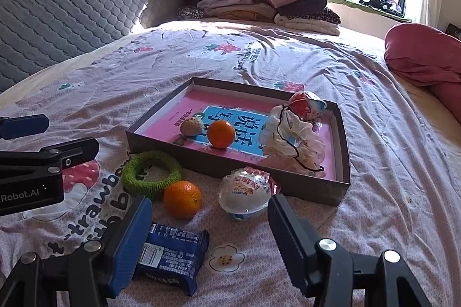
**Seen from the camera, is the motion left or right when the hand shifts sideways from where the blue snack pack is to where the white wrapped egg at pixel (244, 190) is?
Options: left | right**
right

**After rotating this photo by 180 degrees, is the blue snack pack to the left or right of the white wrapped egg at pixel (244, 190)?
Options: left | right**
right

